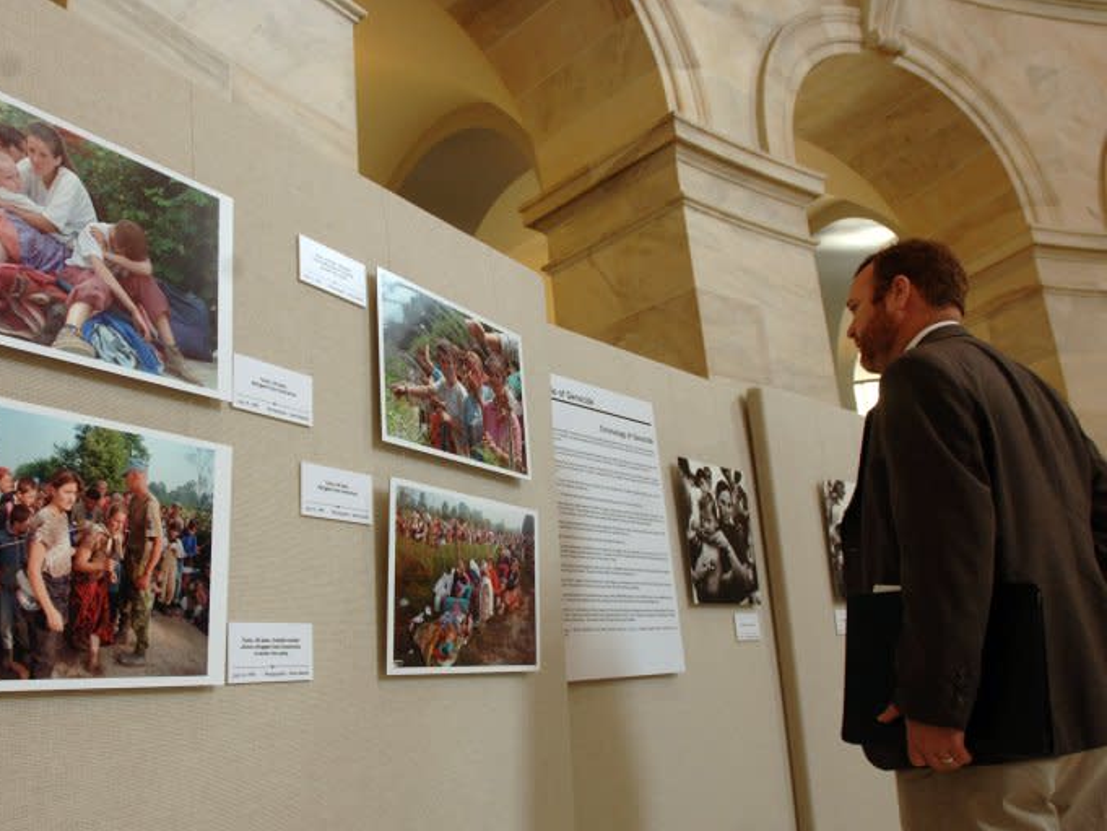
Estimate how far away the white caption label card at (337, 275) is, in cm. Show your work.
Edges: (297, 236), (367, 307)
Actual size ≈ 24.2 cm
Size in the image = √((367 - 297)² + (307 - 236)²) = 100 px
Focal length ≈ 1030 px
Distance = focal length × actual size / size in the image = 1030 × 24.2 / 100 = 249.3 cm
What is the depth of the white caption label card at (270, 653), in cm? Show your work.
Edges: (226, 652), (313, 652)
Actual size ≈ 17.7 cm
Size in the image = 313 - 226 = 87 px
Distance = focal length × actual size / size in the image = 1030 × 17.7 / 87 = 209.6 cm
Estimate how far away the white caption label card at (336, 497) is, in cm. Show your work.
Edges: (299, 493), (373, 493)
Actual size ≈ 16.9 cm
Size in the image = 373 - 299 = 74 px
Distance = focal length × actual size / size in the image = 1030 × 16.9 / 74 = 235.2 cm
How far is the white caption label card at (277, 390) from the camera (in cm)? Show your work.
Edges: (232, 379), (313, 401)
Actual size ≈ 18.5 cm
Size in the image = √((313 - 232)² + (401 - 379)²) = 84 px
Distance = focal length × actual size / size in the image = 1030 × 18.5 / 84 = 226.8 cm
